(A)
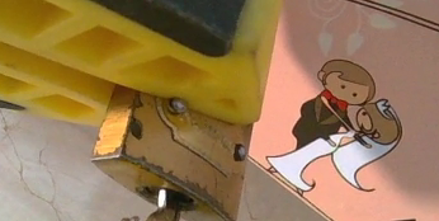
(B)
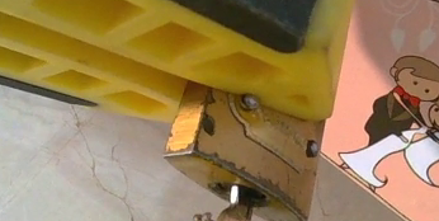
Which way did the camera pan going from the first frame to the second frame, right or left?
left
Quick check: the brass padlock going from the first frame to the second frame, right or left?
right
